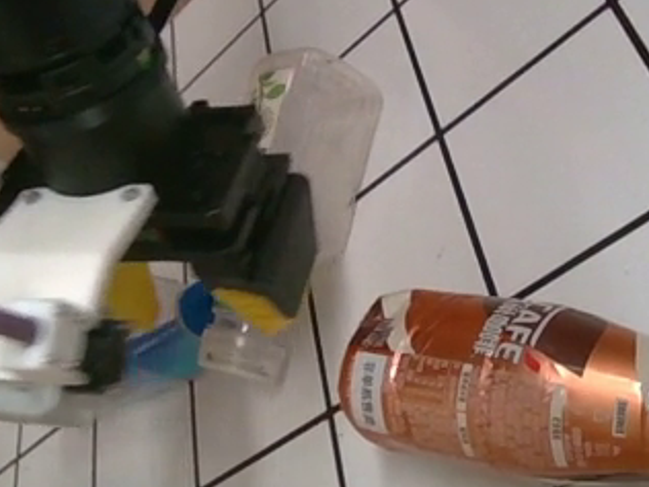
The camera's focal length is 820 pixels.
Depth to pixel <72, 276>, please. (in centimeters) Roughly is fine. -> Roughly 25 centimeters.
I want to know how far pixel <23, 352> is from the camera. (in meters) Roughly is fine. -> It's 0.24 meters away.
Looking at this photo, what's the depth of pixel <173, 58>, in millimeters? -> Somewhere near 637 millimeters.
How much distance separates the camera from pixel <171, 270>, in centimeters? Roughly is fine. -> The depth is 53 centimeters.
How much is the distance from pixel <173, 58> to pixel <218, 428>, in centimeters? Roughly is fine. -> Straight line: 32 centimeters.
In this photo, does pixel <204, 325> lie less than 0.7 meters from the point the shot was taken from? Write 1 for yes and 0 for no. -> 1
